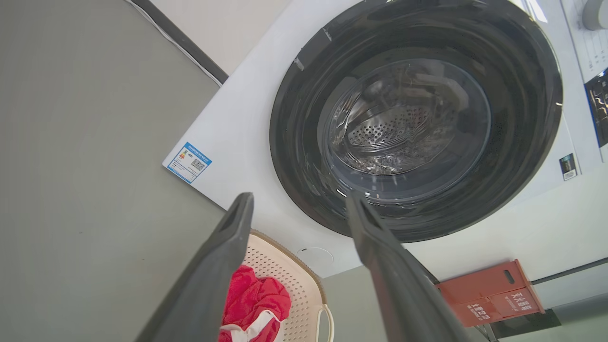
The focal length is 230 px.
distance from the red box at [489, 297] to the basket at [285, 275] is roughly 102.0 cm
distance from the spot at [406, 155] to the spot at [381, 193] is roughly 9.7 cm
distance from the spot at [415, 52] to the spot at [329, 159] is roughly 23.7 cm
